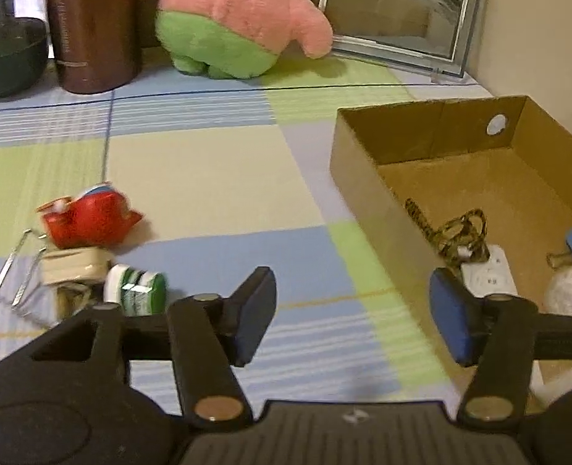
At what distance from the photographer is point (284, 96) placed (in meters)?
0.493

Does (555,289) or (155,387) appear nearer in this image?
(155,387)

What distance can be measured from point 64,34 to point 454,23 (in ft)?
1.538

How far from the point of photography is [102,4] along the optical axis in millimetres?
420

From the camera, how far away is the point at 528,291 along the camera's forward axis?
310 millimetres

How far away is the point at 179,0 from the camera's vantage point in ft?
1.446

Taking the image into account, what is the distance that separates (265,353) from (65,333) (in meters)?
0.200

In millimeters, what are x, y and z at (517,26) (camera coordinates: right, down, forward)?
(278, -246, 467)

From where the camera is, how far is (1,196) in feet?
1.155

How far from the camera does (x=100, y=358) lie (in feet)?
0.259

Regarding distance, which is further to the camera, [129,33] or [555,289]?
[129,33]

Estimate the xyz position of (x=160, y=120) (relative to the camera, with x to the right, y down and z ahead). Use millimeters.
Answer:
(-128, -108, 445)

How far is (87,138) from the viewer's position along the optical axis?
418mm

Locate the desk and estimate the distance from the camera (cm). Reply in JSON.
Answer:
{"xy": [207, 168], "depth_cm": 39.8}

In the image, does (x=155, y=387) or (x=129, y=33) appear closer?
(x=155, y=387)

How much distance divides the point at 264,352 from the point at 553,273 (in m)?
0.231

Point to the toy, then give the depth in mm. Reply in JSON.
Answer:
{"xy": [87, 218], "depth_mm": 297}

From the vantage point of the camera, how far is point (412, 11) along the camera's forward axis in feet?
1.700

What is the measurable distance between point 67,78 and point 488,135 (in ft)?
1.524
